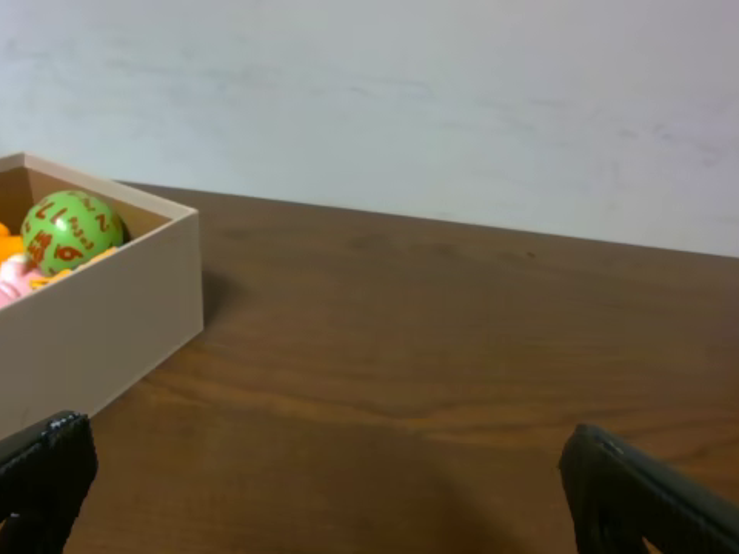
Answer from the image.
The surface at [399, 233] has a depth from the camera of fifty-eight centimetres.
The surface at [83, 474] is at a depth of nine centimetres.
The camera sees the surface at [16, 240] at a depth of thirty-four centimetres.
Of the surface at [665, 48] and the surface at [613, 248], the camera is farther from the surface at [613, 248].
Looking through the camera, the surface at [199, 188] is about sixty-one centimetres away.
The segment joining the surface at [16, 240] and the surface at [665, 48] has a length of sixty-two centimetres.
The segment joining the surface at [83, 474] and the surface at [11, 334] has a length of eighteen centimetres.
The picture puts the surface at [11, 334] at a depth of twenty-three centimetres.
